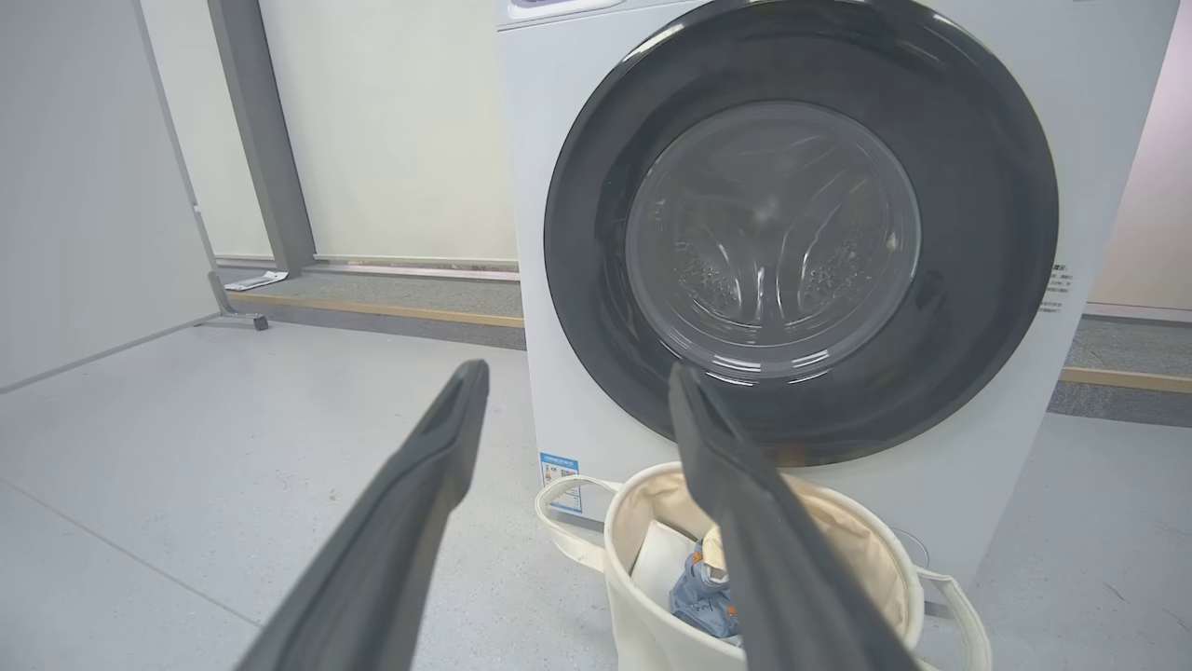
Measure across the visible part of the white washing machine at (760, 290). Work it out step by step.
Real span ≈ 61.4 cm
Opposite edges: (522, 290), (1090, 290)
Apparent span = 1090 − 522 = 568 px
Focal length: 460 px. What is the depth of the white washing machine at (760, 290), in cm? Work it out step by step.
Distance from the camera = focal length × real span / apparent span = 460 × 61.4 / 568 = 49.7 cm
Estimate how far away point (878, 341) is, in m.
0.483
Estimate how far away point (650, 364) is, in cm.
58.6
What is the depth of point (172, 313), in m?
1.605
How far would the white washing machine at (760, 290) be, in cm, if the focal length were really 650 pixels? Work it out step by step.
Distance from the camera = focal length × real span / apparent span = 650 × 61.4 / 568 = 70.3 cm
